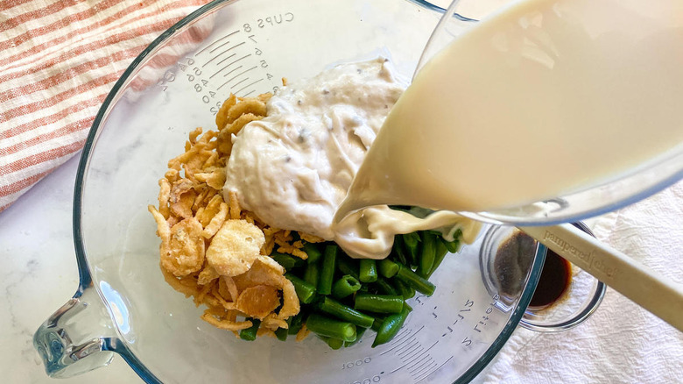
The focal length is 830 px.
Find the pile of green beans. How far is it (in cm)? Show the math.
Pixel: (359, 288)
Edges: (240, 332), (459, 246)
Size in pixels = sqrt((459 - 240)^2 + (332 - 246)^2) = 235 px
Actual size: about 12.2 cm
Depth = focal length * actual size / size in pixels = 830 * 12.2 / 235 = 43.1 cm
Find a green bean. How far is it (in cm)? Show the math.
Pixel: (378, 302)
Edges: (355, 302), (402, 304)
Size in pixels = sqrt((402 - 355)^2 + (304 - 302)^2) = 47 px
Actual size: about 2.4 cm
Depth = focal length * actual size / size in pixels = 830 * 2.4 / 47 = 42.4 cm
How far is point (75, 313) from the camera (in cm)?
40.0
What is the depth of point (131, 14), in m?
0.498
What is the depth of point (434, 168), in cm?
30.6
